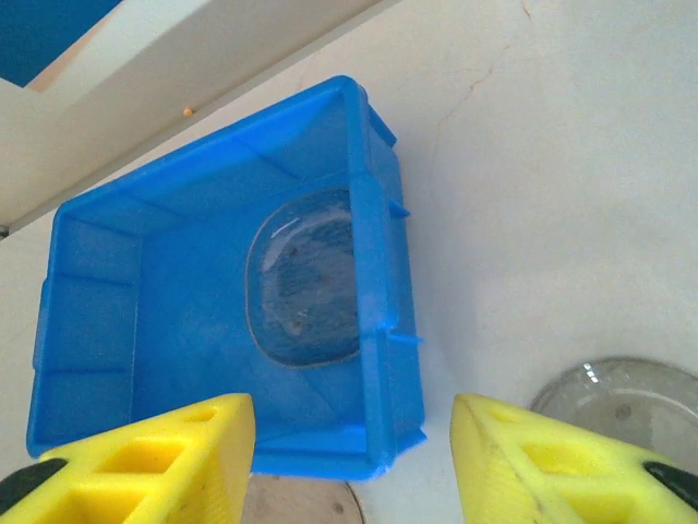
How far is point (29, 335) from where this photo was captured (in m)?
0.613

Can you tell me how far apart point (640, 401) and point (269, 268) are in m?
0.283

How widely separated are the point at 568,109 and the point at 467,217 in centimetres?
10.0

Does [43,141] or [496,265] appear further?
[43,141]

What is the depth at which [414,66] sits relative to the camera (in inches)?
14.48

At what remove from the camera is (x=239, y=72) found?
490 mm

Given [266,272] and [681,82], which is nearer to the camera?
[681,82]

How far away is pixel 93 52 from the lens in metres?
0.441

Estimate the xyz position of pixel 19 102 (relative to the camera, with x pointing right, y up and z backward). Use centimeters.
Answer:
(-38.0, 18.5, -49.2)

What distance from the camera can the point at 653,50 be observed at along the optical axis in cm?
27.6

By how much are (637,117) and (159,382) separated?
47.2 cm

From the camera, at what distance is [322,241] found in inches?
14.30

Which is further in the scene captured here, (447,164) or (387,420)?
(447,164)

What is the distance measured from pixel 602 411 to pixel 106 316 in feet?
1.503

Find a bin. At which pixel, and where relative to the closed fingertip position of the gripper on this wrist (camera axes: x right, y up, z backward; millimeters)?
[375,273], offset (15, 27, -143)

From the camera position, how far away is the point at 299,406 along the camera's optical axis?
1.155 ft

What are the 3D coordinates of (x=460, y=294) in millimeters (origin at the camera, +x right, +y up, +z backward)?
(82, -23, -309)

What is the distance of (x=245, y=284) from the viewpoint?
37.9 cm
